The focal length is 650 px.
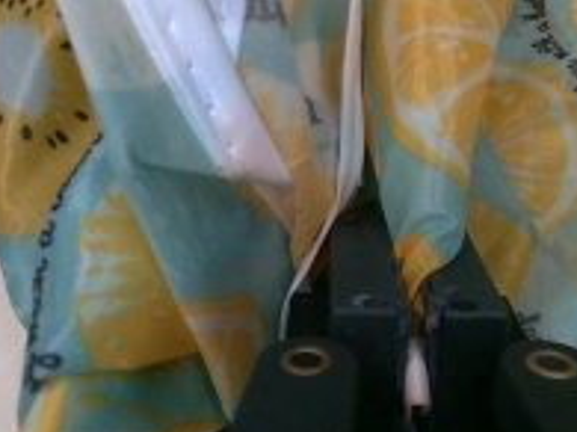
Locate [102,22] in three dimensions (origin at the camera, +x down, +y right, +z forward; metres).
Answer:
(-0.026, -0.025, 0.087)

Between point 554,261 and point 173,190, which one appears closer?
point 173,190

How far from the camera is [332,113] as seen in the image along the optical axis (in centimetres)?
10.5

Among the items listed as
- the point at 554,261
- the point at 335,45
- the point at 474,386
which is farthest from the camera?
the point at 554,261

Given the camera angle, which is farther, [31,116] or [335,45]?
[31,116]

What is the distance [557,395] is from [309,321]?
0.035 m

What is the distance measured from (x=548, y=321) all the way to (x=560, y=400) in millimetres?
62

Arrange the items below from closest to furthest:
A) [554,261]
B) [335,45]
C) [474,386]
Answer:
[474,386]
[335,45]
[554,261]

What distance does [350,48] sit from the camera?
9.9cm

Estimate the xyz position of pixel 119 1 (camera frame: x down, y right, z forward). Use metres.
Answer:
(-0.028, -0.022, 0.086)

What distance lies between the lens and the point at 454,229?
0.293ft

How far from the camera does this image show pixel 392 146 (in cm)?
9.5

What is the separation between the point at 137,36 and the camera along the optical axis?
0.086m

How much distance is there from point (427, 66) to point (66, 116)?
0.082 metres

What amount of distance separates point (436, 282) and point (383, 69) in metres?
0.035

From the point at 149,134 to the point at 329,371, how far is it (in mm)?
40

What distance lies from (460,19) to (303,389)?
6.0 centimetres

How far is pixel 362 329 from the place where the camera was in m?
0.077

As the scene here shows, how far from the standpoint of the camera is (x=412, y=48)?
9.5 centimetres

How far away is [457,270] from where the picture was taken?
8.5 centimetres

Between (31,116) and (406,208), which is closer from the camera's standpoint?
(406,208)

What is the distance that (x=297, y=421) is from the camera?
61mm

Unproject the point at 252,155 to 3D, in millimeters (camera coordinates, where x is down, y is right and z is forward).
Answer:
(-8, -5, 87)
